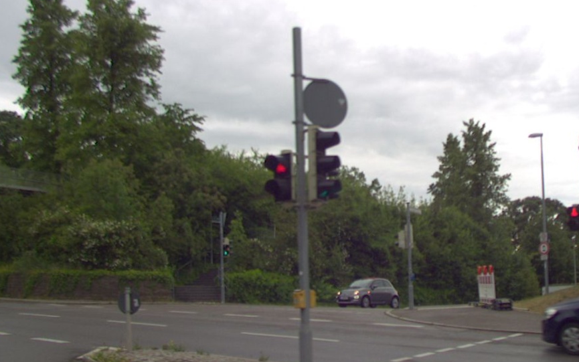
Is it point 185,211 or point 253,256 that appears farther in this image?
point 185,211

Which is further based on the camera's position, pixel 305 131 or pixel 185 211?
pixel 185 211

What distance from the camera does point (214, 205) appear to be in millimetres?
40403

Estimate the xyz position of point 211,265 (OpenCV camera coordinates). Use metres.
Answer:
(-4.75, 5.05, 41.27)

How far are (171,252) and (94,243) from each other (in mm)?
6003

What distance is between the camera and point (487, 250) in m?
47.4

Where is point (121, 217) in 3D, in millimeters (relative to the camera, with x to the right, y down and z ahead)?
(-8303, 1850, 34183)

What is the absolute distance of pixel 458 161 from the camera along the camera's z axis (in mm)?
61648

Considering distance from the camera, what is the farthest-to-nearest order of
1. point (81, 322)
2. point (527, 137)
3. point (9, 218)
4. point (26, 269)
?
point (9, 218) > point (26, 269) > point (527, 137) > point (81, 322)

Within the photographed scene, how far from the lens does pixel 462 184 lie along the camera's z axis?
2366 inches

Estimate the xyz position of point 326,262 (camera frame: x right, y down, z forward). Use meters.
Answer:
(2.18, 4.55, 38.07)

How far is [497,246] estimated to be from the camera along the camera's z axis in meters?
48.2

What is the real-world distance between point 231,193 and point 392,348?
30635 mm

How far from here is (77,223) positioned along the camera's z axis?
3571cm

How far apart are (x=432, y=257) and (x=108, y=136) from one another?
72.6ft

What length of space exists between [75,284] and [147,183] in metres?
12.1

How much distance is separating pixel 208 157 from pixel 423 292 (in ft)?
55.2

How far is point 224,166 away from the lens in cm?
4497

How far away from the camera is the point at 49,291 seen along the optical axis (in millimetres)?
32159

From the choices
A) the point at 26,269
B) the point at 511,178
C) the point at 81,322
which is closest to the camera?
the point at 81,322

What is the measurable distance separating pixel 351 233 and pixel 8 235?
760 inches

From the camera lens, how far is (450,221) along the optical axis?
1889 inches

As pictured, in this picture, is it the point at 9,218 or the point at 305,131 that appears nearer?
the point at 305,131
